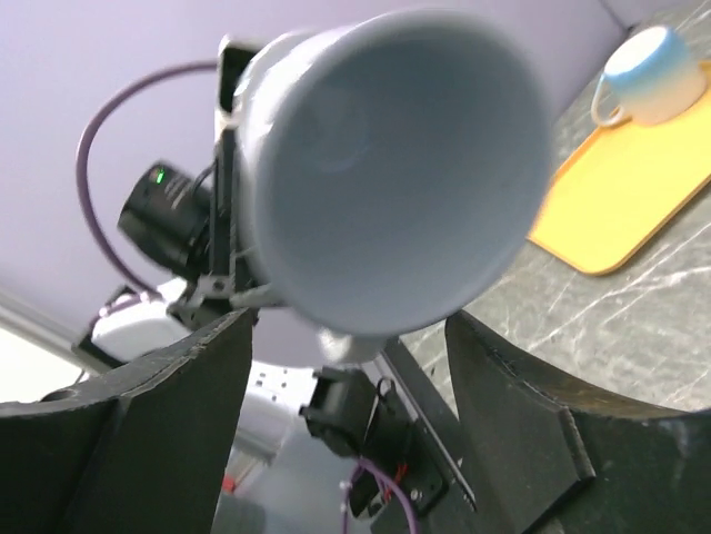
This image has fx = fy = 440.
**Not the pixel distance, the real one: how far is pixel [223, 507] from pixel [253, 498]? Tell me briefly.**
That's roughly 4.9 inches.

**Would you say pixel [679, 307] or pixel [253, 498] is farther from the camera? Tell me briefly.**
Pixel [253, 498] is the more distant one.

**What's the depth of pixel [371, 266] in this frame? Tell me briefly.**
I'd say 5.3 inches.

**Is pixel [276, 259] nearer than 10 inches to the camera or not?**
yes

**Find the depth of pixel [223, 507]. Tell me briefly.**
About 26.5 inches.

